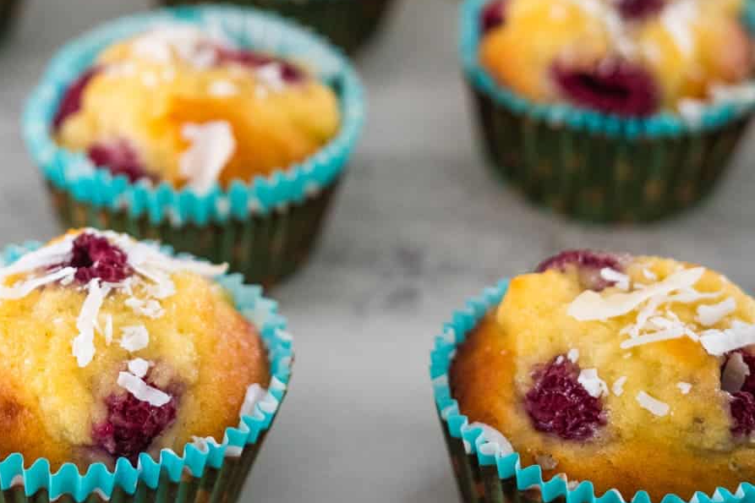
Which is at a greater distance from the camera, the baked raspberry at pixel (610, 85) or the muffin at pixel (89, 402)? the baked raspberry
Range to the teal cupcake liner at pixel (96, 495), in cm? approximately 54.3 cm
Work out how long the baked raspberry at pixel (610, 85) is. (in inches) approximately 1.0 in
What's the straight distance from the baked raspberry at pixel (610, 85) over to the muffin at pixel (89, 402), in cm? approximately 16.5 cm
